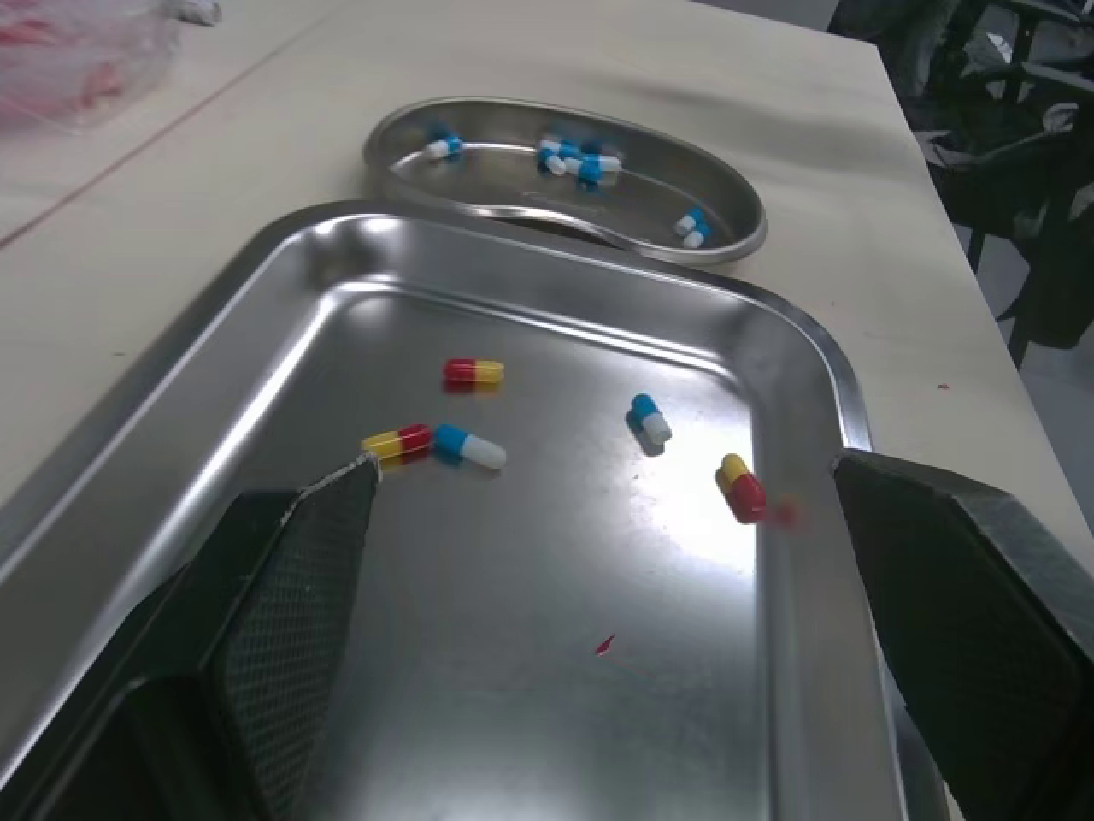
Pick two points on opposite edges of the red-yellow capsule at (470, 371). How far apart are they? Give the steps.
Physical size ≈ 1.9 cm
Opposite edges: (445, 371), (503, 371)
Apparent size = 503 - 445 = 58 px
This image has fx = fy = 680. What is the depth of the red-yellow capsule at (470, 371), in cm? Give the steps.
Depth = focal length * physical size / apparent size = 680 * 1.9 / 58 = 22.3 cm
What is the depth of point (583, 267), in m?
0.256
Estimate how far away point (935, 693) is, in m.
0.074
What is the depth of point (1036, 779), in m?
0.061
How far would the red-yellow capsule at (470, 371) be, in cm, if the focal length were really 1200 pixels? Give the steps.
Depth = focal length * physical size / apparent size = 1200 * 1.9 / 58 = 39.3 cm
